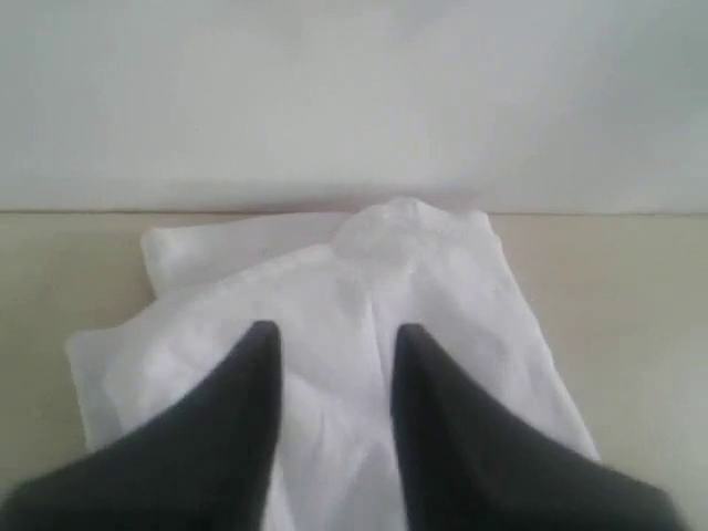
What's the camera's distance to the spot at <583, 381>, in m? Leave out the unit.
0.327
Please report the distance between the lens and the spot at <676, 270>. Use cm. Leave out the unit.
40.5
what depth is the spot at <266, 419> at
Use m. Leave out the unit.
0.080
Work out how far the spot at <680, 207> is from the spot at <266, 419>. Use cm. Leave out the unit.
43.5
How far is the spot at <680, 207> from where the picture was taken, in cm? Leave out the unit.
42.1
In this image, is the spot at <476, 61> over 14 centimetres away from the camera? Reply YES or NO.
YES.
